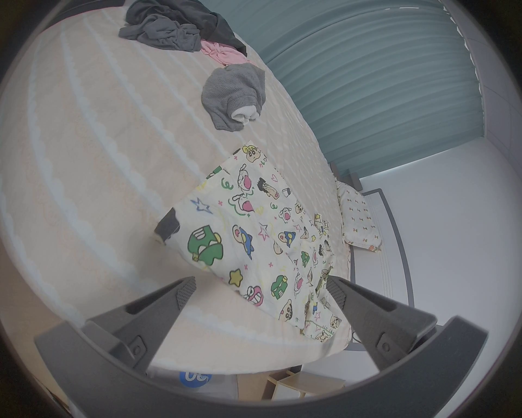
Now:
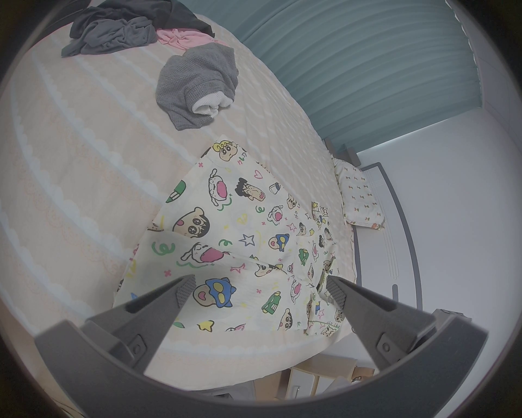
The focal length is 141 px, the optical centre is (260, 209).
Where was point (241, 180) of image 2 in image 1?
[260, 179]
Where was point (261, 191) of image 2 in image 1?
[276, 191]
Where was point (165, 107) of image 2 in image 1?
[210, 108]
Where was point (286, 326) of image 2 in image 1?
[287, 316]
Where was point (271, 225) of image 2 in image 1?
[281, 221]
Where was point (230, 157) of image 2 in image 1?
[254, 160]
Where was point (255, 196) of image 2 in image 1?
[271, 194]
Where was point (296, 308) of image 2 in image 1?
[296, 303]
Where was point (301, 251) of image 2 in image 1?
[303, 253]
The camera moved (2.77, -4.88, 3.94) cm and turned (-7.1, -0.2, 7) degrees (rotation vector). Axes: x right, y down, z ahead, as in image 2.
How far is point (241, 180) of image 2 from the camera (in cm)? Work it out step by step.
Match in image 1: (260, 179)
Lens distortion: small
Corrected for the turn = (260, 179) rotated by (7.1, 0.2, -7) degrees = (256, 160)
Shift in y = 160 - 180 = -20 px
Pixels from centre = 160 - 209 = -49 px
Depth = (focal length * move down - pixels from centre * move ahead) / shift = (141 * (-4.88) - (-49) * 3.94) / (-20) = (-688.08 - (-193.06)) / (-20) = -495.02 / (-20) = 24.8 cm
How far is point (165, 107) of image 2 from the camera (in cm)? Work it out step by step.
Match in image 1: (210, 108)
Lens distortion: too large to triangulate
Estimated depth ≈ 17.3 cm
